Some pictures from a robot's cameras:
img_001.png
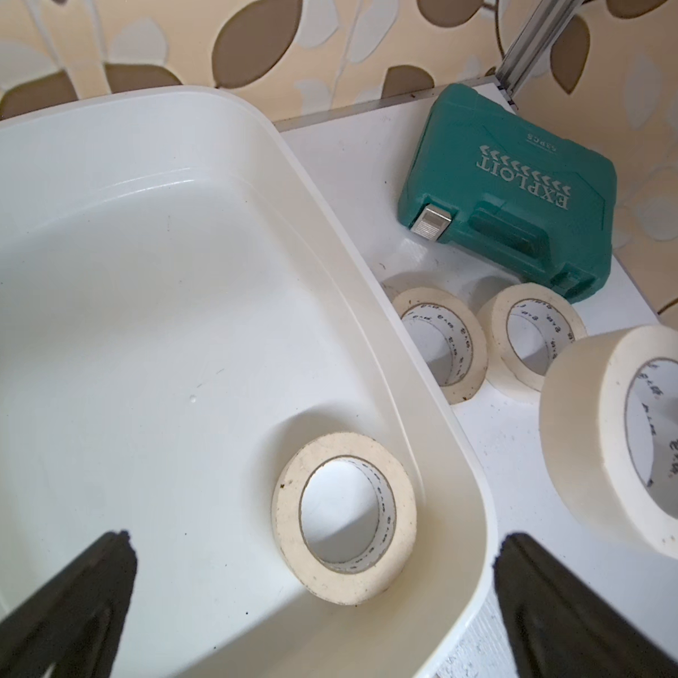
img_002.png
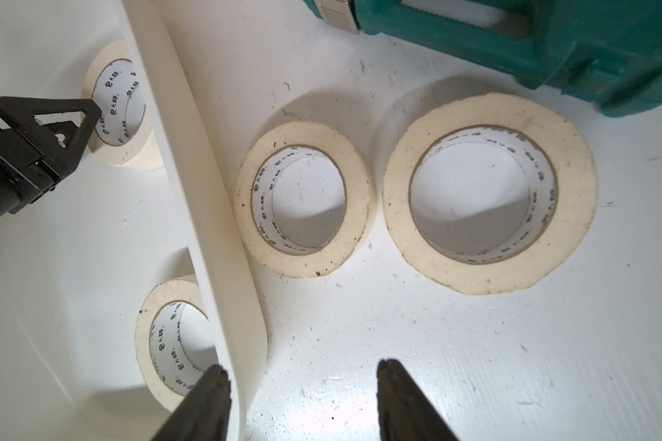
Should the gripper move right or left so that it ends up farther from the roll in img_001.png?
Left
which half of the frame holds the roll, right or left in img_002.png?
Right
